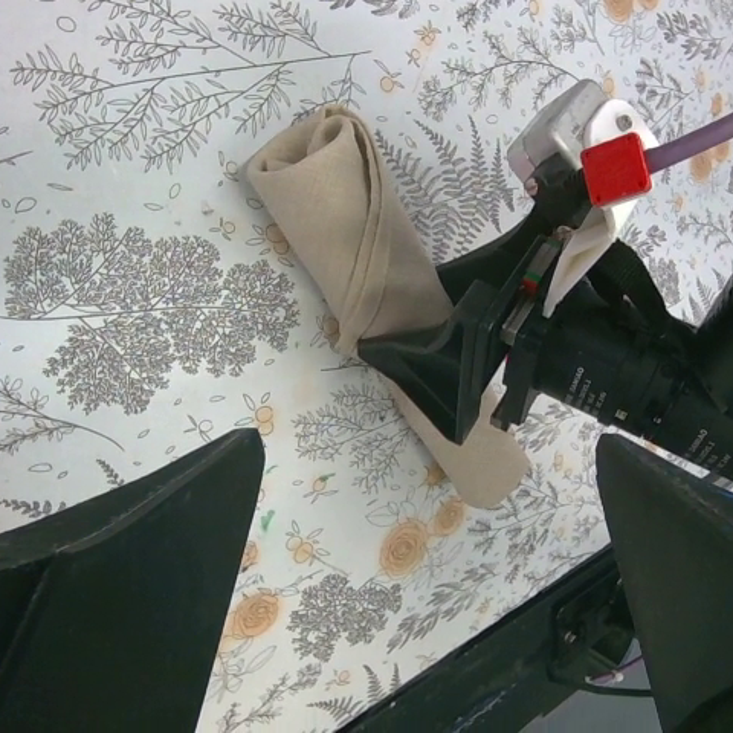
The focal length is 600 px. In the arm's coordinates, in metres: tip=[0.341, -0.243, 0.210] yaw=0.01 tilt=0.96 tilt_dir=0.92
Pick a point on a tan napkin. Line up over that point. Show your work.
Tan napkin: pixel (319, 179)
Where the gripper would land: (175, 357)
Error right in the picture ≈ 0.053 m
Error up in the picture ≈ 0.082 m
Picture right, in the arm's axes = (cos(yaw), sin(yaw)) = (cos(0.01), sin(0.01)) = (1.000, 0.010)
Picture up, in the arm's axes = (-sin(yaw), cos(yaw)) = (-0.010, 1.000)
Move = error right × picture right + error up × picture up = 0.053 × (1.000, 0.010) + 0.082 × (-0.010, 1.000) = (0.052, 0.083) m
Target = tip + move = (0.341, -0.243) + (0.052, 0.083) = (0.393, -0.160) m
Distance to move = √(0.052² + 0.083²) = 0.098 m
Lined up to begin with (within 0.02 m)? 0.098 ≥ 0.02, so no
